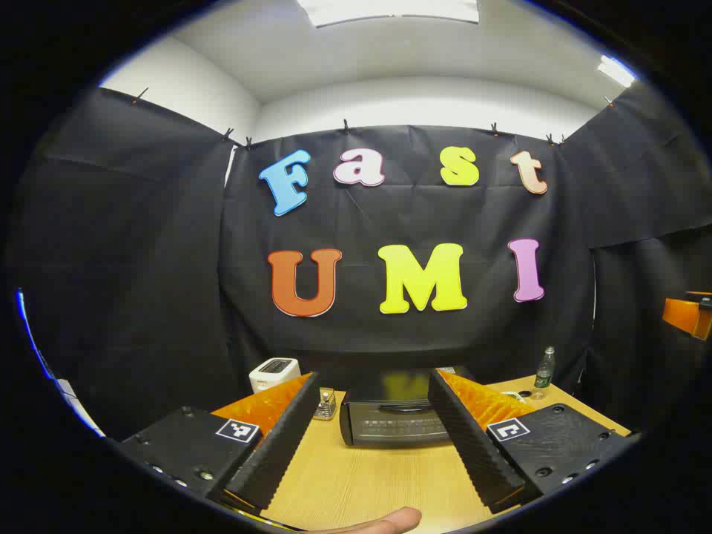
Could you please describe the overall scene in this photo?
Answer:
A gripper with two dark jaws reaches over a light wooden table that holds a dark oven-like appliance, a white appliance and a bottle. Behind the table, black cloth hangs around the space, with large colourful letters on it. Part of a person's hand shows at the bottom edge.
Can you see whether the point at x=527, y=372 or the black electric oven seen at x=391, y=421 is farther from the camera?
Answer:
The point at x=527, y=372.
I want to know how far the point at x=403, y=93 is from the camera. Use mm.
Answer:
1166 millimetres.
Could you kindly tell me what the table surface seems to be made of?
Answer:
The table surface seems to be made of light-coloured wood.
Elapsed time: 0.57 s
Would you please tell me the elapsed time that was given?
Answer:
0.57 seconds
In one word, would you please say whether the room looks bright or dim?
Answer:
Bright
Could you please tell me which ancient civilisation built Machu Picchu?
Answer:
The Inca
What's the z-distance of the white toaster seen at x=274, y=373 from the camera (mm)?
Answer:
619 millimetres.
